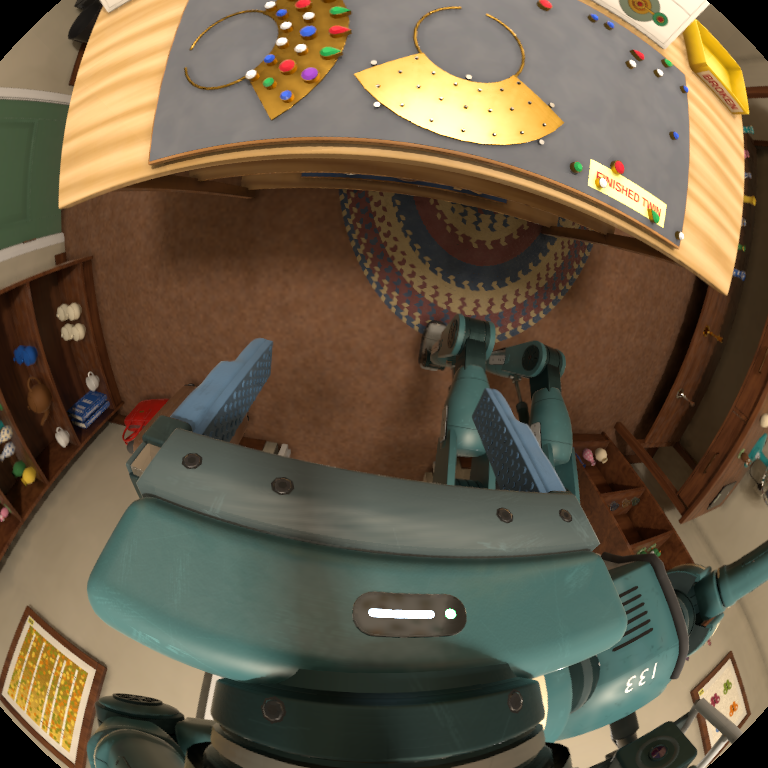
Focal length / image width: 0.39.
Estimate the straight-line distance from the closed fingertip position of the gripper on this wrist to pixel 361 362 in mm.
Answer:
1126

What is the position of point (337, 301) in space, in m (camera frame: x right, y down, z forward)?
(-0.181, -0.321, 1.139)

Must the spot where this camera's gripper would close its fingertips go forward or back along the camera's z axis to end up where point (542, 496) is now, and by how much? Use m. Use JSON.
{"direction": "back", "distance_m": 0.082}

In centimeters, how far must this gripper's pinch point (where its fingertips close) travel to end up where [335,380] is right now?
117.9

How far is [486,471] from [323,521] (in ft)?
1.90

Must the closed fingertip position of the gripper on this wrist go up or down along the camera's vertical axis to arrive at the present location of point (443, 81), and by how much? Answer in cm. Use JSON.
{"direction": "up", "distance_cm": 30.0}

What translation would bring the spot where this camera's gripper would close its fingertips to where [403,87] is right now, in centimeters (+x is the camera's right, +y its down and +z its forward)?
(2.2, -29.0, 4.2)

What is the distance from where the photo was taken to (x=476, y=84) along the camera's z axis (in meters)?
0.19

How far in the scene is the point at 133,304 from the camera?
108.8 cm

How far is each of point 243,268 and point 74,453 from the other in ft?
4.31

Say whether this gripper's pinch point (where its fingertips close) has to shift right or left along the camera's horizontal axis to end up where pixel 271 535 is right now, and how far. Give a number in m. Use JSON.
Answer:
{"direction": "left", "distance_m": 0.018}

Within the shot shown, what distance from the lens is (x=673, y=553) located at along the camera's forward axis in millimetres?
771

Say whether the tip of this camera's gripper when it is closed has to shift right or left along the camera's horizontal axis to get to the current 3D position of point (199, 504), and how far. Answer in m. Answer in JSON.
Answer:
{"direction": "left", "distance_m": 0.032}

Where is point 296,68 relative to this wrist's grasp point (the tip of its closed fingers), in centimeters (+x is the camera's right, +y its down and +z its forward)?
(-8.6, -31.7, 2.3)

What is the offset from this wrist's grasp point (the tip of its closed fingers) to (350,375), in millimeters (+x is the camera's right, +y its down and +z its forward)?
(-142, -35, 1149)

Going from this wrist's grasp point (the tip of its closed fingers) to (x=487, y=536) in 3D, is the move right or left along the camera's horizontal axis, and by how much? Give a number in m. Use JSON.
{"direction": "right", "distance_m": 0.025}

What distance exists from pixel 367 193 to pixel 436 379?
81.7 cm

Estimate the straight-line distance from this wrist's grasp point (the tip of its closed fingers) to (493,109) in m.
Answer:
0.30

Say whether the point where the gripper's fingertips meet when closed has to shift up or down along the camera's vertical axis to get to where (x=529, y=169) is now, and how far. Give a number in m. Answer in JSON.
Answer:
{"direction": "up", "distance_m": 0.225}

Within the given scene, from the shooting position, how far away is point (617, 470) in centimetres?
131.5
